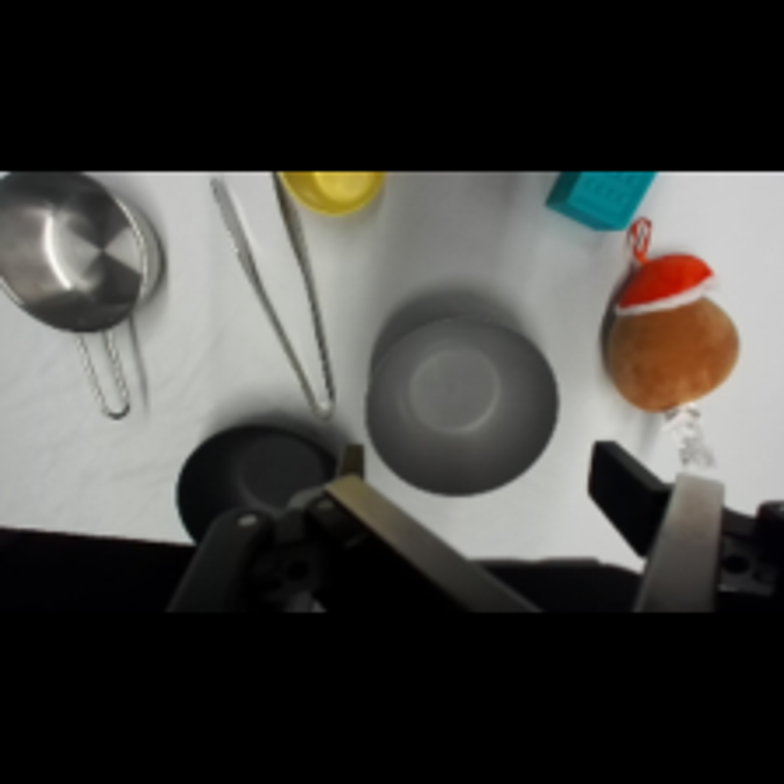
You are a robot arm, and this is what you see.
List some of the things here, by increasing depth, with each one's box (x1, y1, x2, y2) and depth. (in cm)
teal block: [550, 172, 658, 231]; 33.7 cm
brown plush toy: [606, 220, 738, 413]; 35.5 cm
stainless steel pan: [0, 172, 161, 420]; 38.8 cm
gray bowl: [368, 318, 560, 497]; 44.4 cm
black bowl: [178, 427, 336, 542]; 46.6 cm

